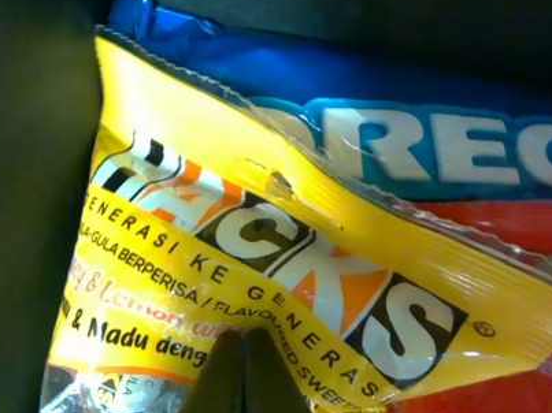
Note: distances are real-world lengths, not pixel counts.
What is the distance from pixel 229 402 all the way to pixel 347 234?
0.139 feet

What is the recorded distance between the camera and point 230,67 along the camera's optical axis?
0.338 ft

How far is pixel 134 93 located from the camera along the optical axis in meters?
0.102

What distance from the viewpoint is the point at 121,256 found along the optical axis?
9.5 cm

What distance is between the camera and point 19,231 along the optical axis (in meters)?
0.092

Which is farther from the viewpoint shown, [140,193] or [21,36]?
[140,193]

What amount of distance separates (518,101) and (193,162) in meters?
0.072

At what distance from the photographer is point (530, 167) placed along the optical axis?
0.306ft

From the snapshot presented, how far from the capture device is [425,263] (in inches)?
3.52

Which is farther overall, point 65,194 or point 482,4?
point 65,194

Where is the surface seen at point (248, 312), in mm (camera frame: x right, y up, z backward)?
(-6, -22, -92)

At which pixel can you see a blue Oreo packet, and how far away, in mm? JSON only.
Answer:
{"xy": [447, 149], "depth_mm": 95}

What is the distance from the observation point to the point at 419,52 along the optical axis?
10.4 centimetres

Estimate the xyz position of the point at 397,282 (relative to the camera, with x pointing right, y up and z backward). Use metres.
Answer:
(0.024, -0.015, -0.092)

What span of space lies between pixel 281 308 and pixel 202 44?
6.5 cm

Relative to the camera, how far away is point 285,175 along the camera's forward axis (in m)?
0.095

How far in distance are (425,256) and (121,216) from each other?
0.065 m

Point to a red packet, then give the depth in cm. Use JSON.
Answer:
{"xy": [543, 382], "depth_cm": 9.2}
